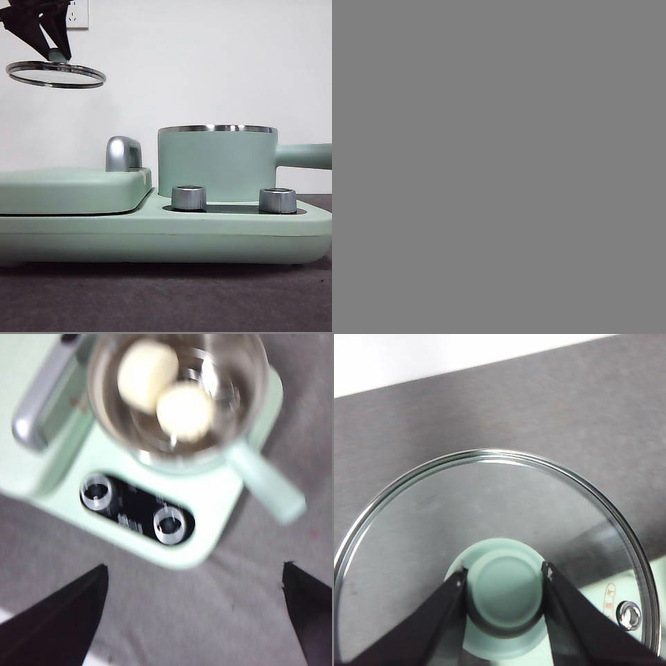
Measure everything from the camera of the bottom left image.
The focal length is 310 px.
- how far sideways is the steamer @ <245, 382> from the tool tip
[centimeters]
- Right: 4.5 cm.
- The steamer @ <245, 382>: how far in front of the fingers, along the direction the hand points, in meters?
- Approximately 0.201 m.
